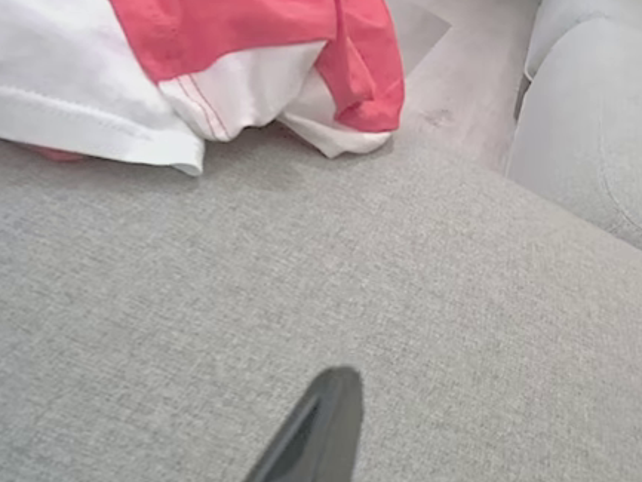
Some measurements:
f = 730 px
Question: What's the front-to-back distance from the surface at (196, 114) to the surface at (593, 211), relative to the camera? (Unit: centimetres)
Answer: Around 35.2 centimeters deeper.

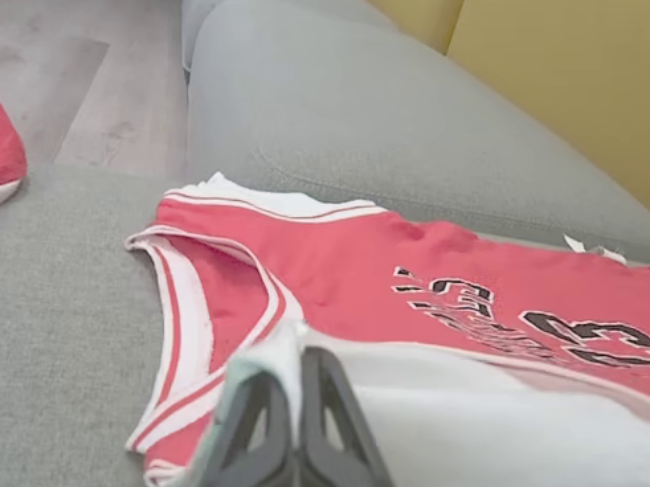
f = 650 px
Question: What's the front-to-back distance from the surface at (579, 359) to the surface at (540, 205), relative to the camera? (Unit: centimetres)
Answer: Around 43.2 centimeters deeper.

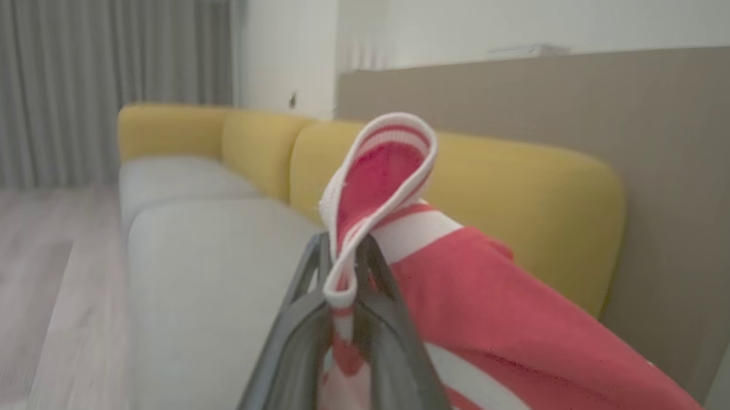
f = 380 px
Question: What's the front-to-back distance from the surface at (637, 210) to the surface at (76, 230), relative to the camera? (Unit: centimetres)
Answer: Around 110.4 centimeters deeper.

